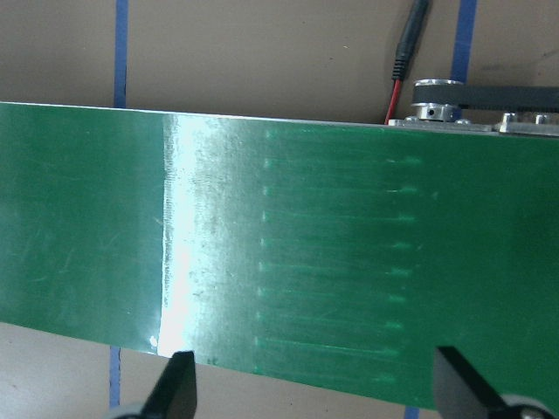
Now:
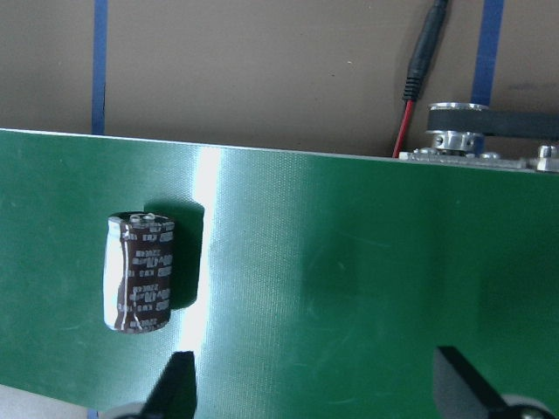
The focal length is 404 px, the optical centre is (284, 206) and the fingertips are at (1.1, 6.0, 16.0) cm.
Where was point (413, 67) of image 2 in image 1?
[401, 51]
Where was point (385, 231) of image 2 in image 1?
[374, 189]
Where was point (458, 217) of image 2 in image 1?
[435, 173]
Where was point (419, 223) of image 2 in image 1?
[403, 180]
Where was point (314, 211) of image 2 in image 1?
[310, 172]
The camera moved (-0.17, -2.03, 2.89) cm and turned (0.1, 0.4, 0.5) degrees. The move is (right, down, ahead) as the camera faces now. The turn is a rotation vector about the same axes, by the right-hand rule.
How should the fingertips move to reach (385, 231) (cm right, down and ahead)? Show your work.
In image 1: (374, 189)
Lens distortion: small
With the camera's turn undone = (374, 189) rotated by (-0.1, -0.4, -0.5) degrees = (371, 189)
Parallax in y = 189 - 231 = -42 px
Pixels from centre = 189 - 206 = -17 px
Depth = (focal length × move down - pixels from centre × move ahead) / parallax = (404 × (-2.03) - (-17) × 2.89) / (-42) = (-820.12 - (-49.13)) / (-42) = -770.99 / (-42) = 18.4 cm
Right of the camera = (x - centre x) × depth / focal length = (385 - 284) × 18.4 / 404 = 4.6 cm
Down from the camera = (y - centre y) × depth / focal length = (231 - 206) × 18.4 / 404 = 1.1 cm
Offset = (right, down, depth) - fingertips = (4.6, 1.1, 18.4) - (1.1, 6.0, 16.0) = (3.5, -4.9, 2.4) cm
Between the fingers? no
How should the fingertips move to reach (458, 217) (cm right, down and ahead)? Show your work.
In image 1: (435, 173)
Lens distortion: small
With the camera's turn undone = (435, 173) rotated by (-0.1, -0.4, -0.5) degrees = (431, 172)
Parallax in y = 172 - 217 = -45 px
Pixels from centre = 172 - 206 = -34 px
Depth = (focal length × move down - pixels from centre × move ahead) / parallax = (404 × (-2.03) - (-34) × 2.89) / (-45) = (-820.12 - (-98.26)) / (-45) = -721.86 / (-45) = 16.0 cm
Right of the camera = (x - centre x) × depth / focal length = (458 - 284) × 16.0 / 404 = 6.9 cm
Down from the camera = (y - centre y) × depth / focal length = (217 - 206) × 16.0 / 404 = 0.4 cm
Offset = (right, down, depth) - fingertips = (6.9, 0.4, 16.0) - (1.1, 6.0, 16.0) = (5.8, -5.6, 0.0) cm
Between the fingers? no
